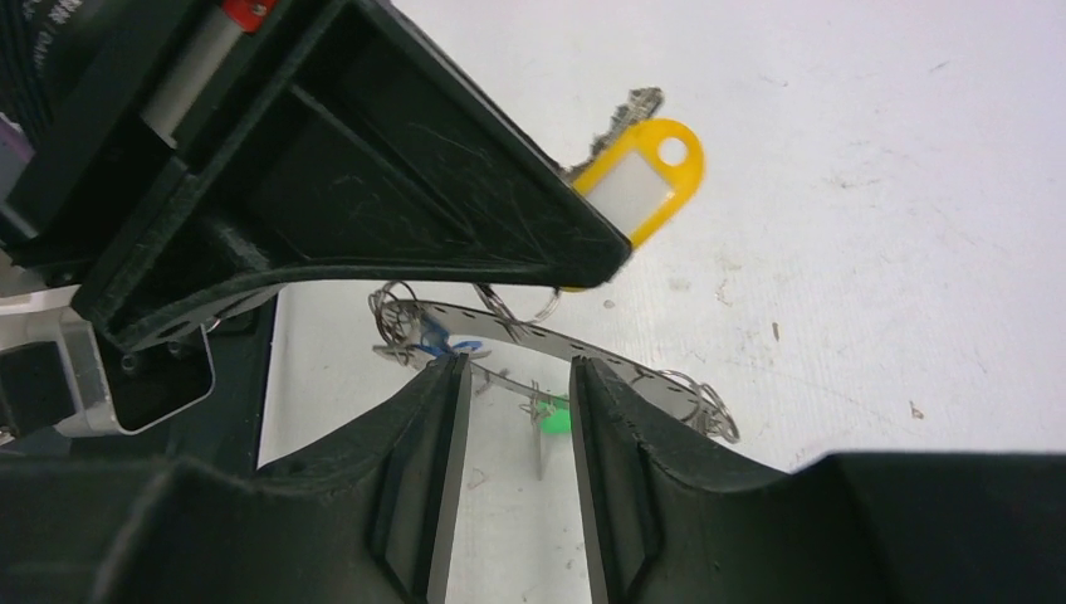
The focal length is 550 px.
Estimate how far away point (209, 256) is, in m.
0.13
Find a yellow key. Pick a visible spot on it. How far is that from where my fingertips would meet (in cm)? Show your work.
Where the fingertips would meet: at (517, 368), depth ≈ 14.9 cm
Yellow key: at (635, 189), depth ≈ 12.5 cm
Forward = object depth - fingertip depth = 12.5 - 14.9 = -2.4 cm
Right of the fingertips ≈ 2.7 cm
Down from the fingertips ≈ -4.4 cm
Straight-line distance = sqrt(forward^2 + right^2 + down^2) = sqrt((-2.4)^2 + 2.7^2 + (-4.4)^2) = 5.7 cm
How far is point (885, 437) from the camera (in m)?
0.33
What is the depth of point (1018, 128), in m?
0.39
